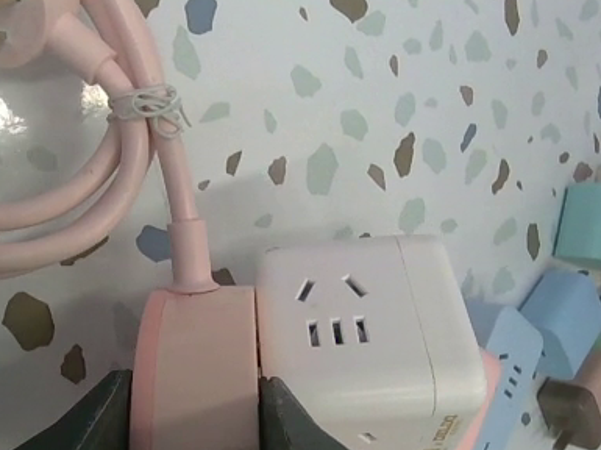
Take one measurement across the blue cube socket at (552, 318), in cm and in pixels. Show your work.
Physical size ≈ 4.4 cm
Edges: (524, 301), (593, 343)
Size in the image = sqrt((593 - 524)^2 + (343 - 301)^2) = 81 px
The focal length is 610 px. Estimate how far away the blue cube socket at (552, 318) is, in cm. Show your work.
Distance from the camera = focal length * physical size / size in the image = 610 * 4.4 / 81 = 33.1 cm
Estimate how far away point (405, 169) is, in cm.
27.3
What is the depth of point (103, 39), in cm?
16.2
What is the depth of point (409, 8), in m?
0.264
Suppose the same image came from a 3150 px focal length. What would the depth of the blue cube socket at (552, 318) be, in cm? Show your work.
Distance from the camera = focal length * physical size / size in the image = 3150 * 4.4 / 81 = 171.1 cm
